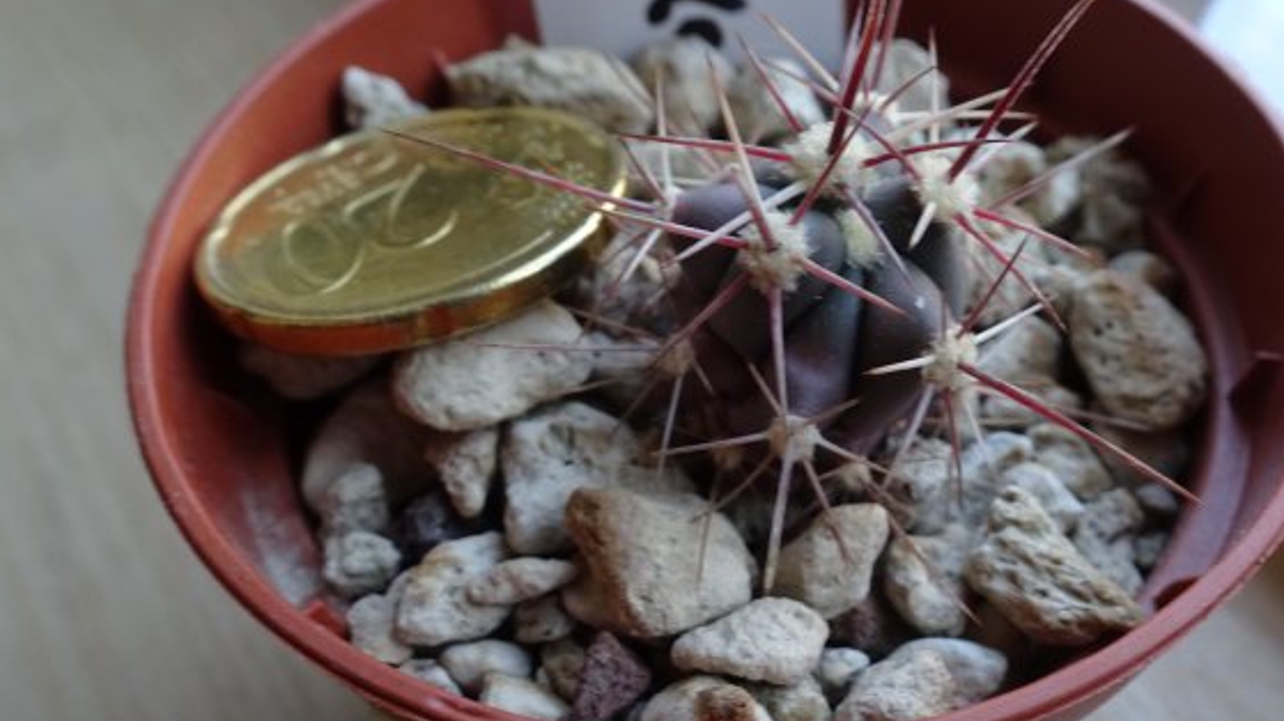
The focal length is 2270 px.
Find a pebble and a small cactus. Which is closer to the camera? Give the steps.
Pebble: pixel (554, 83), depth: about 12.7 cm
Small cactus: pixel (837, 267), depth: about 10.4 cm
Comparison: 10.4 < 12.7
Answer: small cactus
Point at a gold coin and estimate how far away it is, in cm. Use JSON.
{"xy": [407, 233], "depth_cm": 11.9}
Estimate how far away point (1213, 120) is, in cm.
12.5
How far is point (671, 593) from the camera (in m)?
0.11
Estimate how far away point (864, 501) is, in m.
0.11
